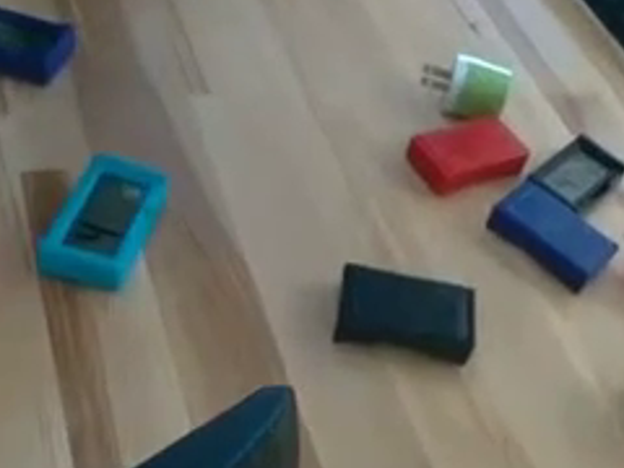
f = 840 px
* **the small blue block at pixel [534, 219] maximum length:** 6.2 centimeters
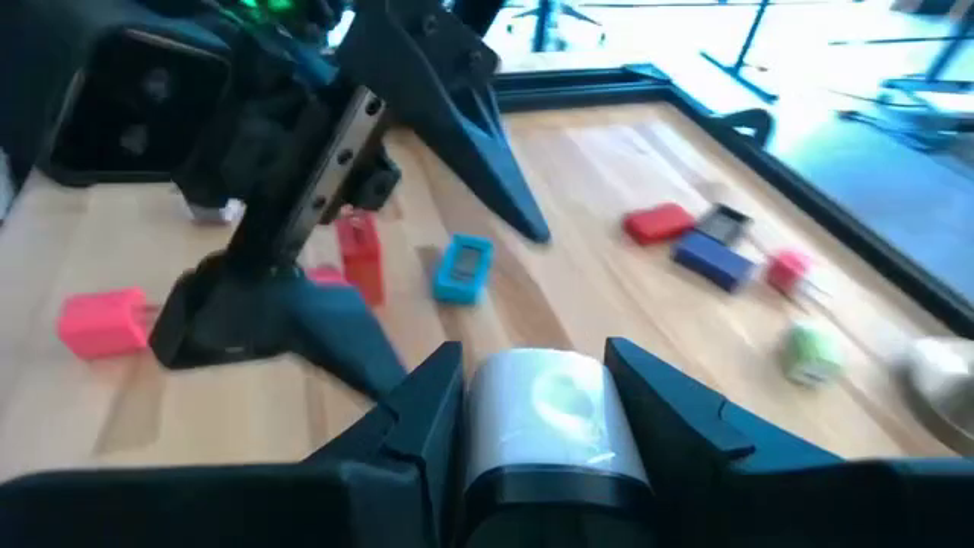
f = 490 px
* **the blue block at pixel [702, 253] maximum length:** 6.3 centimeters
